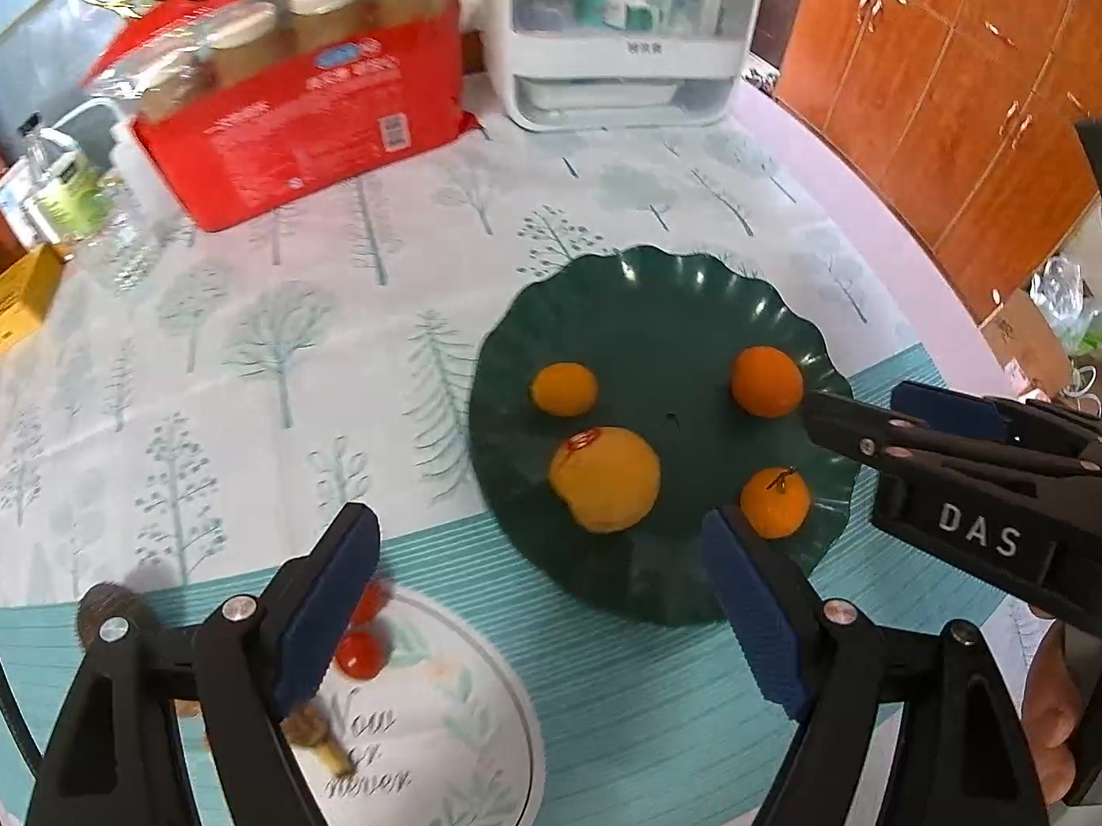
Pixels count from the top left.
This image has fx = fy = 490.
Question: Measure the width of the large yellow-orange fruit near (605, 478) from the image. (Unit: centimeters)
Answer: 5.0 centimeters

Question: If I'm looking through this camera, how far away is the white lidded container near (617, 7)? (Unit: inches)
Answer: 12.9 inches

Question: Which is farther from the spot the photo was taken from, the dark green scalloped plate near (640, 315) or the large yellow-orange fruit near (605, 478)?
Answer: The dark green scalloped plate

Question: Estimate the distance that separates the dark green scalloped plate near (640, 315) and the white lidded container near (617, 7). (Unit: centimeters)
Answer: 28.4 centimeters

